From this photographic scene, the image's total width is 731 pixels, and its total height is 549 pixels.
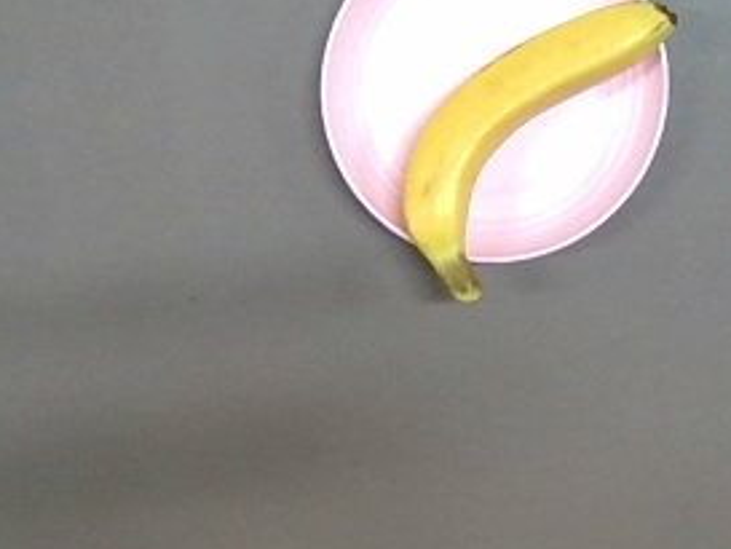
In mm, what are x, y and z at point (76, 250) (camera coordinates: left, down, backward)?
(175, -14, -632)

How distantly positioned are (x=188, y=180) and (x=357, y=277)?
116 mm

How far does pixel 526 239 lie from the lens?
1.972 ft

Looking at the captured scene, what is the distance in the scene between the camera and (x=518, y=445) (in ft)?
2.08

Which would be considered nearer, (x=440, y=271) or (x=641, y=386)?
(x=440, y=271)

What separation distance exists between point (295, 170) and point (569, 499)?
0.856 ft

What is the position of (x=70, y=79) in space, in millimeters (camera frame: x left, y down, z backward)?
(174, -116, -616)

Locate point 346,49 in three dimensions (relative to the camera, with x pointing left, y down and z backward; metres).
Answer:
(0.010, -0.128, -0.592)

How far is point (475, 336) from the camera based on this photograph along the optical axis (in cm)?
62.5

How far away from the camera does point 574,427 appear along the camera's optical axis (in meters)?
0.63

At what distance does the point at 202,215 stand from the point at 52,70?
0.12 m

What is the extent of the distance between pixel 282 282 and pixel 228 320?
4.0cm

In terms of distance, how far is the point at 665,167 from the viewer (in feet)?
1.98

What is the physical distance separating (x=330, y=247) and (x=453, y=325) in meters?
0.09

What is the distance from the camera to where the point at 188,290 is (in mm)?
631

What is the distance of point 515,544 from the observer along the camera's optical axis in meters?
0.64

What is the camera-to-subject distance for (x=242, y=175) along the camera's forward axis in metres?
0.62

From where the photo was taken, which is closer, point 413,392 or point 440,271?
point 440,271

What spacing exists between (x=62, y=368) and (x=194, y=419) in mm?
87

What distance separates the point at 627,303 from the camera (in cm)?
61.5

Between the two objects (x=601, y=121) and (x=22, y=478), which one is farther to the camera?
(x=22, y=478)
